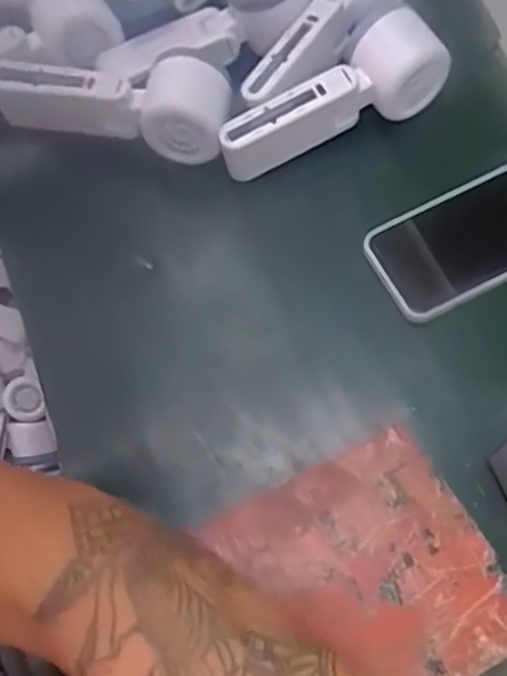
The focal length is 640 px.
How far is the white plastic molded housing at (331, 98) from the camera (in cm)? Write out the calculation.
Endpoints: (232, 178), (438, 38)
Physical size ≈ 17.2 cm
Apparent size = √((438 − 232)² + (178 − 38)²) = 249 px
Distance = focal length × physical size ÷ apparent size = 640 × 17.2 ÷ 249 = 44.2 cm
